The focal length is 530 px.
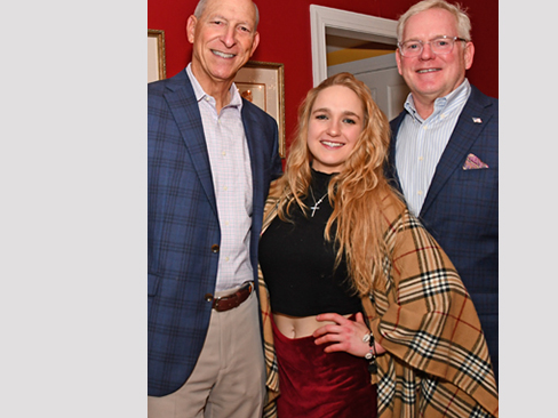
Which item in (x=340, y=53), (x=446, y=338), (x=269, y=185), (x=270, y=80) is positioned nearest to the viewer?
(x=446, y=338)

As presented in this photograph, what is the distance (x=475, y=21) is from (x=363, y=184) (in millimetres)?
1700

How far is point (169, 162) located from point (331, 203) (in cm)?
55

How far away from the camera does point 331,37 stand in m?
3.42

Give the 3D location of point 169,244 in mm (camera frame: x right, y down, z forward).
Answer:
(-348, 116, 1724)

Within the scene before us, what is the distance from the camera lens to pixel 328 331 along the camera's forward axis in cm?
172

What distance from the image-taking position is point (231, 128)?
6.28 feet

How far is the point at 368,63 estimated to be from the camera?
3946 millimetres

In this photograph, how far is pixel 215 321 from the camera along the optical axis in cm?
183

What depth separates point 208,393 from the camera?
1876mm

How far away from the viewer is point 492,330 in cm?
180

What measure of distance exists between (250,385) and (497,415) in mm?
854

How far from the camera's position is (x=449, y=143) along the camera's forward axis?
5.98 ft

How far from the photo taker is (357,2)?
9.72 ft

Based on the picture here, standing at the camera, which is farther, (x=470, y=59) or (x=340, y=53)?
(x=340, y=53)

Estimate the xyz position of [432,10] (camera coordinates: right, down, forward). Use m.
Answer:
(0.56, -0.73, 1.91)

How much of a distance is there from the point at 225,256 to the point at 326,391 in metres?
0.56

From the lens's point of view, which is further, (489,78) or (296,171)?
(489,78)

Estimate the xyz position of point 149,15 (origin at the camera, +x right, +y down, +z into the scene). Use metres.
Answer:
(-0.54, -0.80, 2.25)

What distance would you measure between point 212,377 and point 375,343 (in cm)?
58

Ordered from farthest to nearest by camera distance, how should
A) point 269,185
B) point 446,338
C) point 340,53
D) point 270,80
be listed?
point 340,53 > point 270,80 > point 269,185 > point 446,338

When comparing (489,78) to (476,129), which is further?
(489,78)

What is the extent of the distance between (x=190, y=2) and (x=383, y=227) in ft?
4.39
